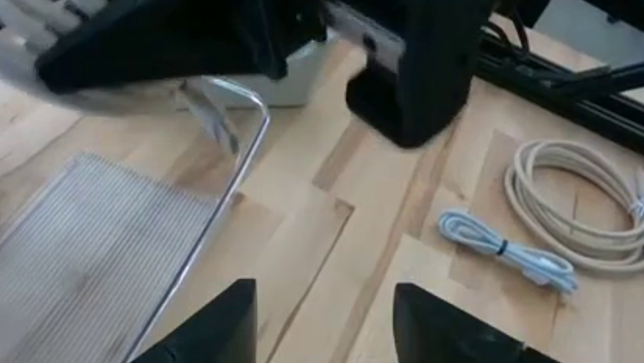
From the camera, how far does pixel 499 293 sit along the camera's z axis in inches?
16.58

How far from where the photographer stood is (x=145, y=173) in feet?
1.382

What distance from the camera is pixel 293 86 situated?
0.497 m

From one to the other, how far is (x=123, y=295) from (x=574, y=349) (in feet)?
1.138

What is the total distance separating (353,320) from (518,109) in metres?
0.384

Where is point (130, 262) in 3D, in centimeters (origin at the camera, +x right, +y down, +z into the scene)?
(-14.2, 6.0, 36.0)

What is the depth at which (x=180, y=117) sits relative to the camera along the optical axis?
47.9 centimetres

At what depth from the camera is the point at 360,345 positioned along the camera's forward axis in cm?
35.6

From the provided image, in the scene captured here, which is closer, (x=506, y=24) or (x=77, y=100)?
(x=77, y=100)

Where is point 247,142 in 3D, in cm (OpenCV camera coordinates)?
(-7.0, -3.6, 46.6)

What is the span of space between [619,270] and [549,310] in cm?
10.0

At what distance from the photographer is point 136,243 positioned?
373 millimetres

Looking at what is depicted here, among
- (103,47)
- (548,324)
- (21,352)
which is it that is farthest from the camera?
(548,324)

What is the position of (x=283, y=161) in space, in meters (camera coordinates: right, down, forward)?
(-0.036, -0.018, 0.461)

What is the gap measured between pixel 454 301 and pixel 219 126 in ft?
0.887

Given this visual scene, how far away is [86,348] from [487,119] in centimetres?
48.0

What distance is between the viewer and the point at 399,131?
16.7 cm

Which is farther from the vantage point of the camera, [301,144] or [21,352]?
[301,144]

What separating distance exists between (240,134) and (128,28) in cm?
30.2

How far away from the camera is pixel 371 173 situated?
0.482 meters

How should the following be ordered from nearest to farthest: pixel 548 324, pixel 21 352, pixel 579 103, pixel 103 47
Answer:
pixel 103 47, pixel 21 352, pixel 548 324, pixel 579 103

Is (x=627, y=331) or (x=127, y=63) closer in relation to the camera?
(x=127, y=63)

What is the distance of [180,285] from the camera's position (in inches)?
13.95
